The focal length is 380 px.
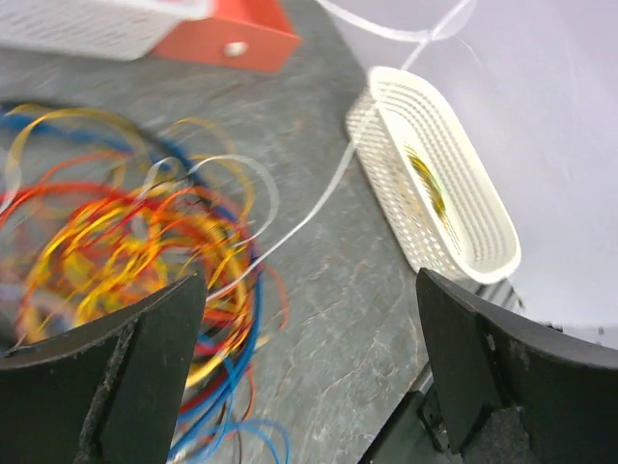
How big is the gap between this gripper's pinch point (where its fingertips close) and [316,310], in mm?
275

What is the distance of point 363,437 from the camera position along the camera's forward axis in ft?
1.270

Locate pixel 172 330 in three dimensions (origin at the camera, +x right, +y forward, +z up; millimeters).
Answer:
(-43, 114, -29)

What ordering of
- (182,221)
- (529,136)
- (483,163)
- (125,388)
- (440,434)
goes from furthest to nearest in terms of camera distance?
(483,163)
(529,136)
(440,434)
(182,221)
(125,388)

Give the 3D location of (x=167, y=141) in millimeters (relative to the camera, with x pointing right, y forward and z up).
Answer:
(-147, 377, 92)

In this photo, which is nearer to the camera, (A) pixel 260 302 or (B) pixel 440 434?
(A) pixel 260 302

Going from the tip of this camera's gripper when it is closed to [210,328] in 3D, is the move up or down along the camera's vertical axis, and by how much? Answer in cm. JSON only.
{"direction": "down", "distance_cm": 5.9}

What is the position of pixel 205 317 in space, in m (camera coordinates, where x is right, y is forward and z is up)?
(-0.090, 0.312, -0.069)

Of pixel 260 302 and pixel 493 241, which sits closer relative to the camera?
pixel 260 302

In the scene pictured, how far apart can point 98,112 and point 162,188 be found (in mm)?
88

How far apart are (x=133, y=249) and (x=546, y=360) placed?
30.3 cm

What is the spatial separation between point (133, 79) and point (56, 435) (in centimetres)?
40.7

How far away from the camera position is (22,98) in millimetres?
315

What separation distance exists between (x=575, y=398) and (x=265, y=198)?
1.299ft

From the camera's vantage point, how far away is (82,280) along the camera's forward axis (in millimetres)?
271

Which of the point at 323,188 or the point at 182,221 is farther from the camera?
the point at 323,188

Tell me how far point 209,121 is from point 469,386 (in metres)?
0.407

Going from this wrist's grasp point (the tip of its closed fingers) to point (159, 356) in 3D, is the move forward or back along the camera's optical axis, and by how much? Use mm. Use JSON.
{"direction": "back", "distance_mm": 45}

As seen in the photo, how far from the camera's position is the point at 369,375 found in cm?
42.6

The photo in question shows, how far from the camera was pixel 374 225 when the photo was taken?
0.545 meters

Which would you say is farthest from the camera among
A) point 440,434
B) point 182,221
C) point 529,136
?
point 529,136

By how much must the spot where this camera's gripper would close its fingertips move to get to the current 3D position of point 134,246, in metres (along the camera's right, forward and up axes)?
(-0.144, 0.157, 0.008)

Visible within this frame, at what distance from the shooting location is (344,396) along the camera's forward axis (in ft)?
1.290

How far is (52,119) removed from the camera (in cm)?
31.7

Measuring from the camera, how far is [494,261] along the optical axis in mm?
618

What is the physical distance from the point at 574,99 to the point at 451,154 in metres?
0.198

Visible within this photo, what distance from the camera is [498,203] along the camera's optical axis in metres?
0.647
